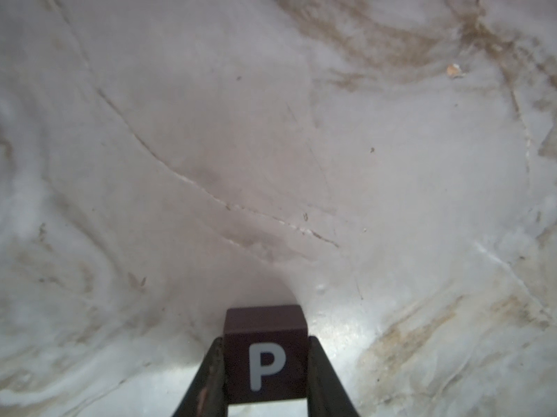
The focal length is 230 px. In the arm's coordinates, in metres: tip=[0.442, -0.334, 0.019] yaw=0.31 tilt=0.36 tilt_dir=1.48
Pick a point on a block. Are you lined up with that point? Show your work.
Block: pixel (265, 332)
Where the gripper would land: (269, 347)
Gap right in the picture ≈ -0.003 m
Gap up in the picture ≈ 0.015 m
Picture right, in the arm's axes = (cos(yaw), sin(yaw)) = (cos(0.31), sin(0.31)) = (0.952, 0.305)
Picture up, in the arm's axes = (-sin(yaw), cos(yaw)) = (-0.305, 0.952)
Move = gap right × picture right + gap up × picture up = -0.003 × (0.952, 0.305) + 0.015 × (-0.305, 0.952) = (-0.007, 0.013) m
Goal = tip + move = (0.442, -0.334) + (-0.007, 0.013) = (0.435, -0.321) m
Length of the move = √((-0.007)² + 0.013²) = 0.015 m
Lined up (within 0.02 m)? 0.015 < 0.02, so yes
